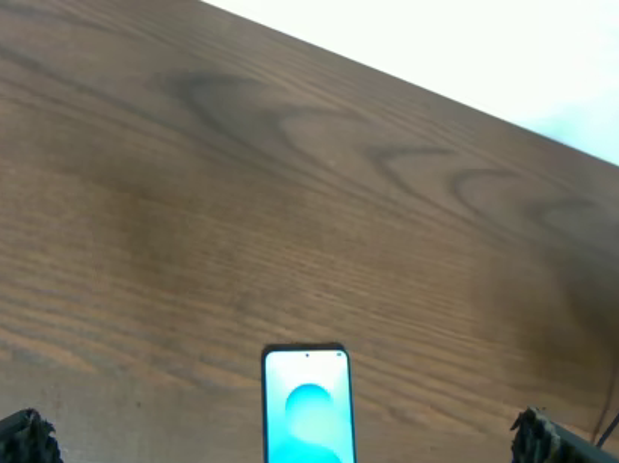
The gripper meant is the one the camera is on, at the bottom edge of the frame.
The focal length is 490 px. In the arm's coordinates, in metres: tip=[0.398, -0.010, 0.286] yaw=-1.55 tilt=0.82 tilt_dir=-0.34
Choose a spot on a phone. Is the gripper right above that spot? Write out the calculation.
Phone: at (307, 370)
Spot straight below the gripper: (148, 426)
Gap right in the image: about 0.120 m
Gap up in the image: about 0.045 m
Image right, in the arm's axes = (cos(yaw), sin(yaw)) = (cos(-1.55), sin(-1.55)) = (0.021, -1.000)
Image up, in the arm's axes = (-sin(yaw), cos(yaw)) = (1.000, 0.021)
Move = gap right * image right + gap up * image up = 0.120 * (0.021, -1.000) + 0.045 * (1.000, 0.021) = (0.048, -0.119) m
New position = tip + move = (0.398, -0.010) + (0.048, -0.119) = (0.446, -0.129) m
Length of the move = sqrt(0.048^2 + (-0.119)^2) = 0.128 m
Lined up (within 0.02 m)? 0.128 >= 0.02, so no
